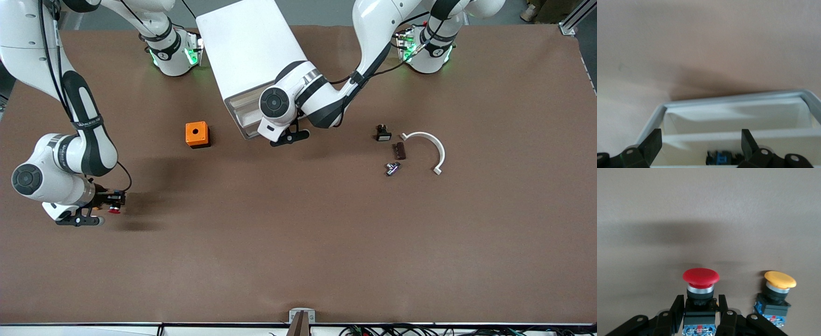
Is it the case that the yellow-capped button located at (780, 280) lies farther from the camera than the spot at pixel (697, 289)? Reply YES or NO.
YES
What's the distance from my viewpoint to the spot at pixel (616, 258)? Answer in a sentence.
The distance from the camera to the spot at pixel (616, 258) is 17.9 centimetres.
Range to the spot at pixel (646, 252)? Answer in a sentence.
The scene depth at the spot at pixel (646, 252) is 17.9 centimetres.
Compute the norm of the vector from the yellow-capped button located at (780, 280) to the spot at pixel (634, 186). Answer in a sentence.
The distance separating the yellow-capped button located at (780, 280) and the spot at pixel (634, 186) is roughly 21.3 centimetres.
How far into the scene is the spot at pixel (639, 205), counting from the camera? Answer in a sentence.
The spot at pixel (639, 205) has a depth from the camera of 16.6 centimetres.
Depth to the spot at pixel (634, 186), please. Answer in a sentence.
Measured from the camera, the spot at pixel (634, 186) is 16.1 centimetres away.
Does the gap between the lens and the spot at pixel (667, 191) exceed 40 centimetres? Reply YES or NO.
NO
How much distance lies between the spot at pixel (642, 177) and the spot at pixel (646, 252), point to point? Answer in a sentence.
The distance separating the spot at pixel (642, 177) and the spot at pixel (646, 252) is roughly 9.1 centimetres.
